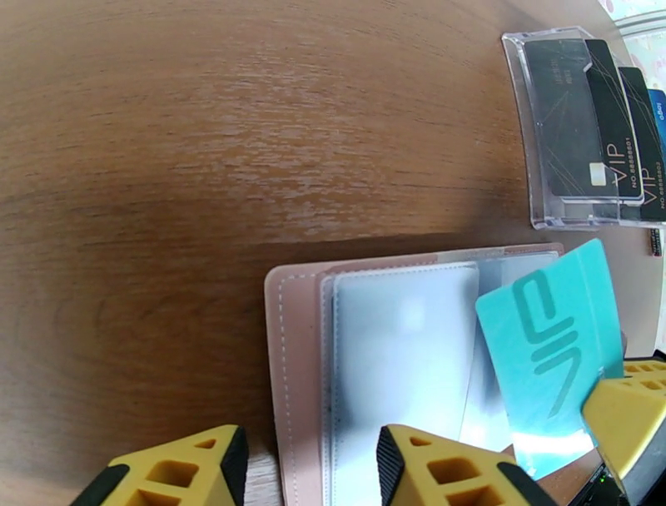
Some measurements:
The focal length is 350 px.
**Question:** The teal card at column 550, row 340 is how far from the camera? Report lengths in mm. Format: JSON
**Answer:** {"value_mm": 94}

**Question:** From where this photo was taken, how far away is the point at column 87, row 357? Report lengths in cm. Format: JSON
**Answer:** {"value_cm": 7.8}

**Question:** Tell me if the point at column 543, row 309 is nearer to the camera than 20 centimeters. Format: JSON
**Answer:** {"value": true}

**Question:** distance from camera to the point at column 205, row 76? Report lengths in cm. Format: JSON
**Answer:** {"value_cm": 8.5}

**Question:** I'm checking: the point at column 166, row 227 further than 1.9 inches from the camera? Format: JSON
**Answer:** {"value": true}

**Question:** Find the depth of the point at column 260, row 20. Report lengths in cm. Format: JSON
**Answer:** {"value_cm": 8.9}

